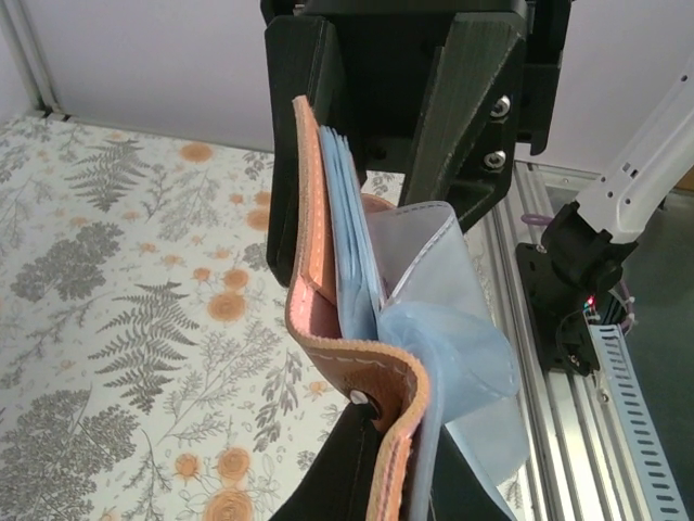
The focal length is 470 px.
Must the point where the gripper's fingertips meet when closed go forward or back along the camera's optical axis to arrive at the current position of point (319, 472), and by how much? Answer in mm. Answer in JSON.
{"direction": "back", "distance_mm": 29}

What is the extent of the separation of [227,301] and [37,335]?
184 millimetres

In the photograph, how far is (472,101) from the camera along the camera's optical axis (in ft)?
0.39

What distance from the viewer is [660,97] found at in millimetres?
695

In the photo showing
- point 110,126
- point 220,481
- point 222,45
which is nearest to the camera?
point 220,481

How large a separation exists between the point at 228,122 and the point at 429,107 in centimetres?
72.8

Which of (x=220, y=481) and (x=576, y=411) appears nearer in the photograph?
(x=220, y=481)

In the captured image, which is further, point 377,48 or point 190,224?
point 190,224

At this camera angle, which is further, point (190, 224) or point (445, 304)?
point (190, 224)

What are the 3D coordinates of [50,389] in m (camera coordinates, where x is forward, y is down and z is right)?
(0.457, 0.120, -0.275)

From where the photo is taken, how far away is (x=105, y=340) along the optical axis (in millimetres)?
495

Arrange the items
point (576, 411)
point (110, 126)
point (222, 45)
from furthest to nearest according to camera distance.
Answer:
1. point (110, 126)
2. point (222, 45)
3. point (576, 411)

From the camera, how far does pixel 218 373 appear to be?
0.48 meters

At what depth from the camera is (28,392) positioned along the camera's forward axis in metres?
0.45

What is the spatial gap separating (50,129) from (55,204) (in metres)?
0.17

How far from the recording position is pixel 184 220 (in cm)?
62.1

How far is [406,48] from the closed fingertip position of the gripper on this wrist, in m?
0.11

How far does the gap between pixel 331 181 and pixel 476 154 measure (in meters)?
0.07

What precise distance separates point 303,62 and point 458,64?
1.77 inches

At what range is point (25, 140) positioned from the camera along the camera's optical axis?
2.268 ft

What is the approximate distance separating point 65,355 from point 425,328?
49.7 centimetres

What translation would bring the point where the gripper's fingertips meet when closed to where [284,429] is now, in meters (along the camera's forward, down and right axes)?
(0.357, 0.126, -0.068)

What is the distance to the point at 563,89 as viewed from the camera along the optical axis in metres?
0.70

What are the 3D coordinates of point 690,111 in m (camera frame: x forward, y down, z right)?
(0.378, -0.128, 0.295)

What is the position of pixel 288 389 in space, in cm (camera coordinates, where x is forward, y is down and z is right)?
(47.9, 12.9, -5.8)

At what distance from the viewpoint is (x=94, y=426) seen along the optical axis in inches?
17.21

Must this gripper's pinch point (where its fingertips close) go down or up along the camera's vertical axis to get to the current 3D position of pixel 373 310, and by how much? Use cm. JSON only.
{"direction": "up", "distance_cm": 2.5}
